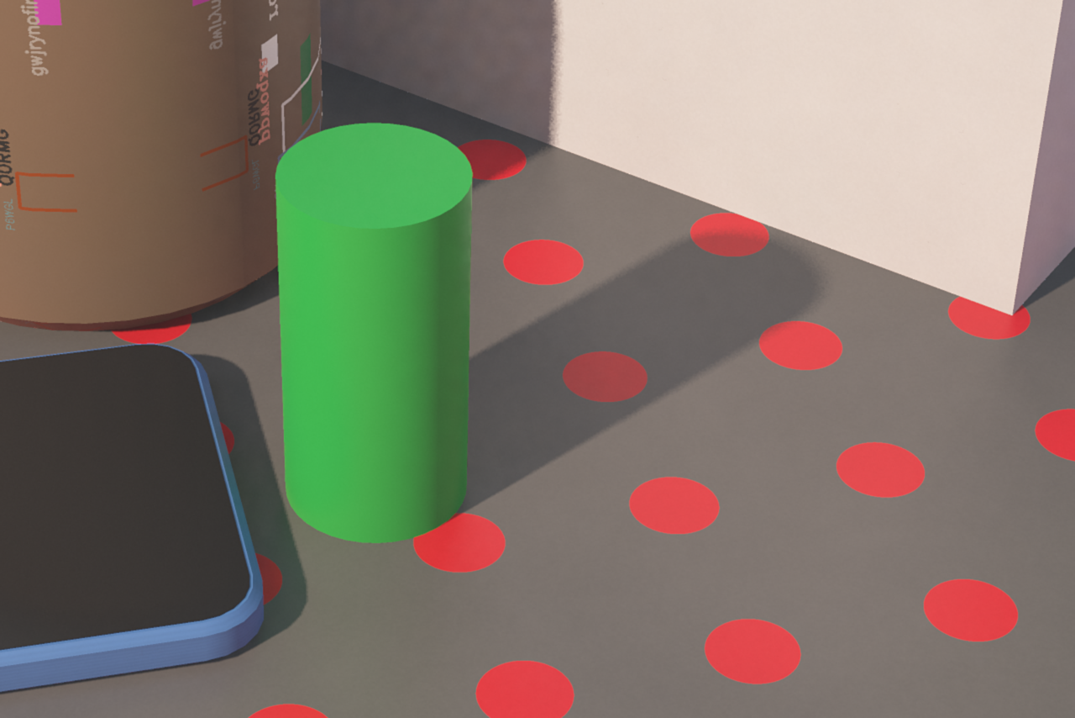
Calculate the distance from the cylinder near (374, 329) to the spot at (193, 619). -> 53 millimetres
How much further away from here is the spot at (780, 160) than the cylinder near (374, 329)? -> 96 millimetres
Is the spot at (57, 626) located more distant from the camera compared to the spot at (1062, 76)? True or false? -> false
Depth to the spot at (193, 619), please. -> 423 millimetres
